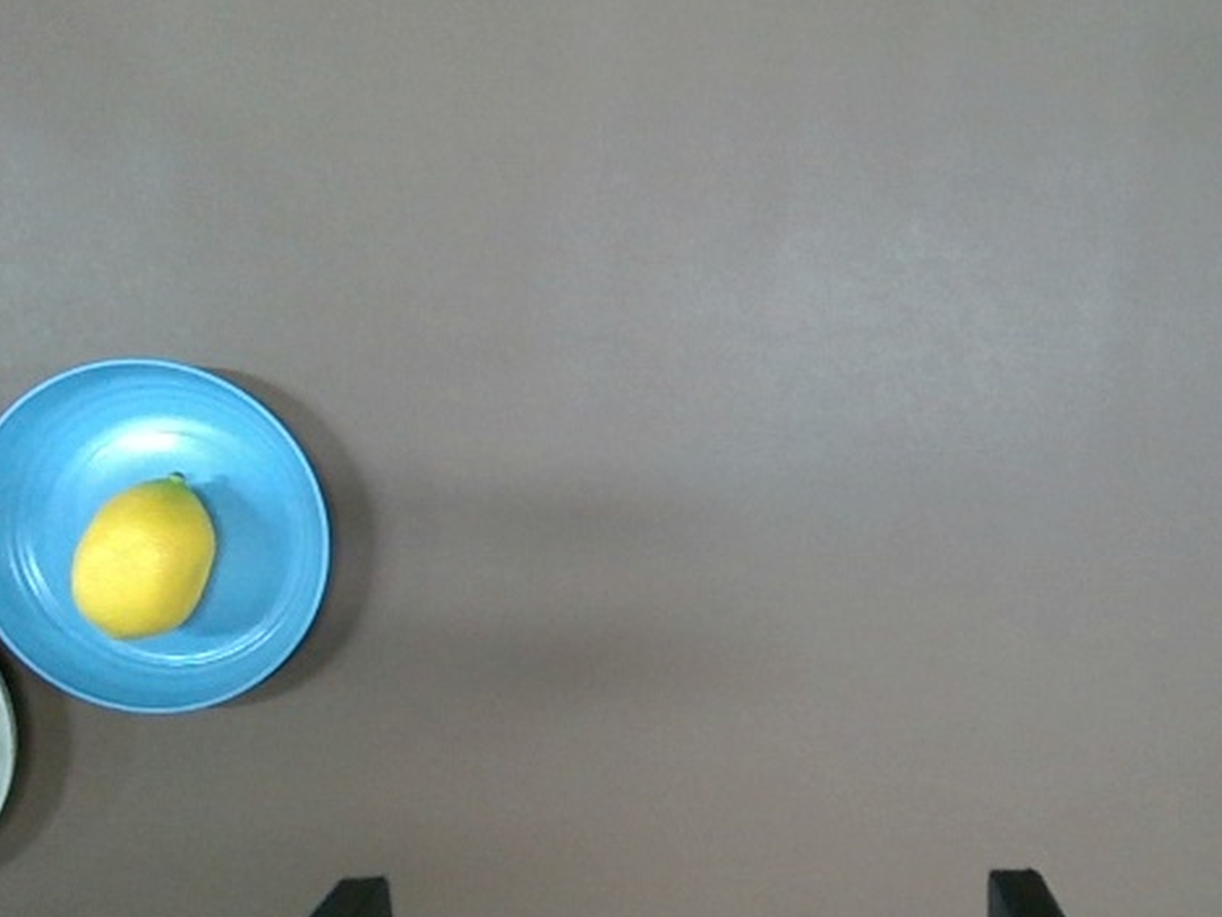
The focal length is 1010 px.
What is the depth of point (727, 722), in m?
0.610
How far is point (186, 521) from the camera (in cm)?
53.9
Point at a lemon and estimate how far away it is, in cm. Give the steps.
Location: (142, 560)
Edge pixels: (120, 493), (165, 630)
Span in pixels = √((165 − 120)² + (630 − 493)²) = 144 px
Actual span ≈ 7.6 cm
Distance = focal length × actual span ÷ span in pixels = 1010 × 7.6 ÷ 144 = 53.3 cm
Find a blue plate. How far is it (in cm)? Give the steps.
Location: (103, 429)
Edge pixels: (146, 361), (146, 711)
Span in pixels = 711 − 361 = 350 px
Actual span ≈ 19.8 cm
Distance = focal length × actual span ÷ span in pixels = 1010 × 19.8 ÷ 350 = 57.1 cm
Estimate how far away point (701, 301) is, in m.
0.584
